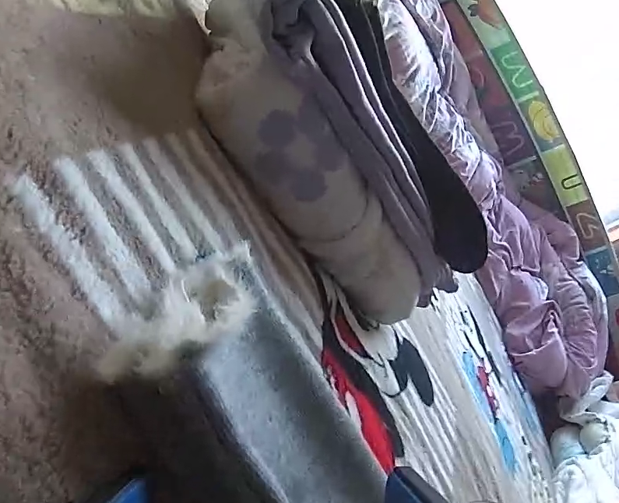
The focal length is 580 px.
- From the camera's point of view, which is nearer: the purple duvet near (x=427, y=39) or pixel (x=221, y=46)?
- Pixel (x=221, y=46), I think.
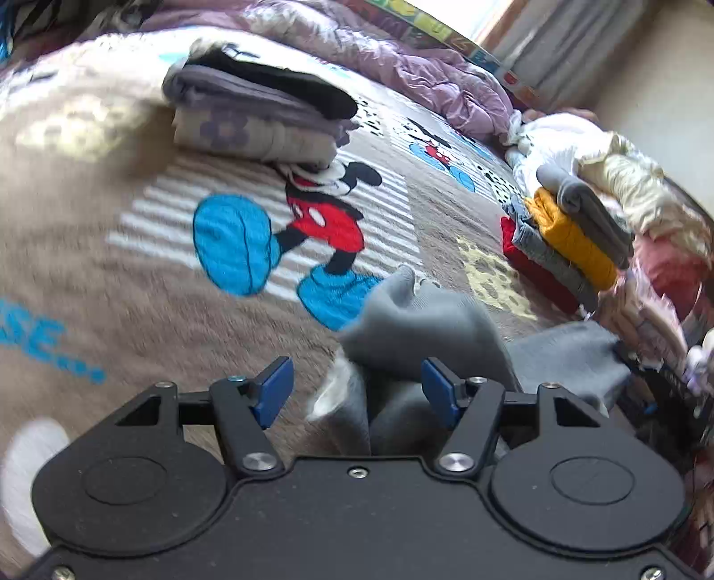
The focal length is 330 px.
- From the camera's point of view, which is nearer: the purple quilt near (x=402, y=58) or the cartoon-print blanket near (x=112, y=286)?
- The cartoon-print blanket, I think.
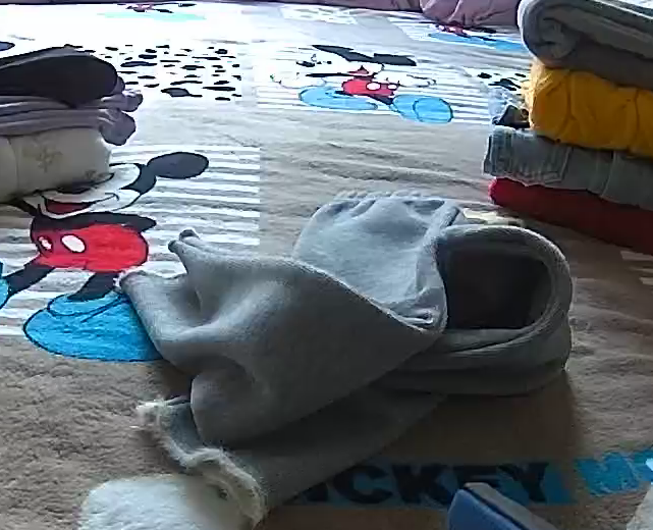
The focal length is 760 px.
- From the camera's point of view, which is nearer: the rumpled grey fleece garment near (x=334, y=329) or pixel (x=621, y=314)?
- The rumpled grey fleece garment near (x=334, y=329), I think.
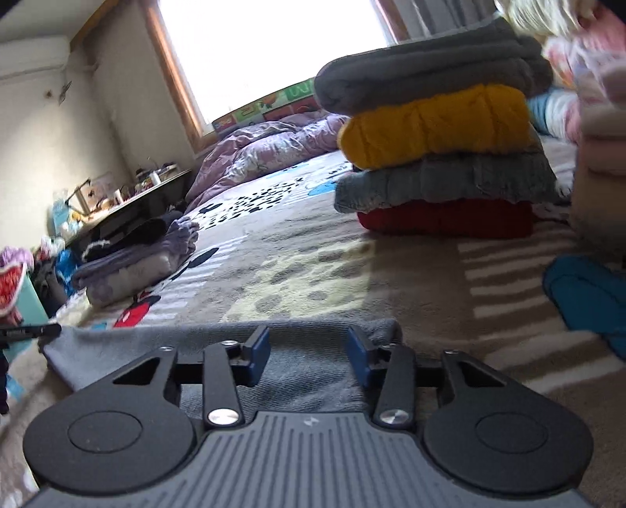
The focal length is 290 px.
- From the camera's point of view, which is nearer: pixel (x=140, y=453) or the grey garment near (x=297, y=375)?
- Pixel (x=140, y=453), I think.
